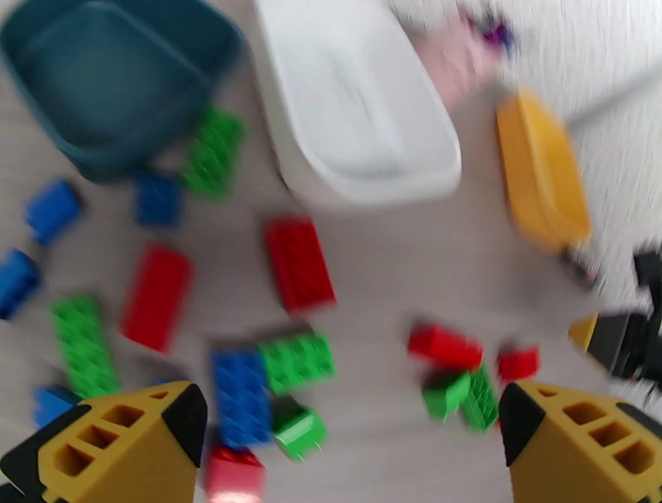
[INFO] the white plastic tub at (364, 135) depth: 33.6 cm
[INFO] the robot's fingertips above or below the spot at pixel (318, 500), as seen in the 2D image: Above
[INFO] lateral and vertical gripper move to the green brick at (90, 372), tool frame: 15.0 cm left and 5.3 cm down
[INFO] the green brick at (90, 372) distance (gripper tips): 16.5 cm
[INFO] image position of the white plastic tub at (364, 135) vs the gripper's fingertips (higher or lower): Higher
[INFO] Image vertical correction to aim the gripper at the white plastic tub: Up
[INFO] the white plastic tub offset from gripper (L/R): 2.3 cm right
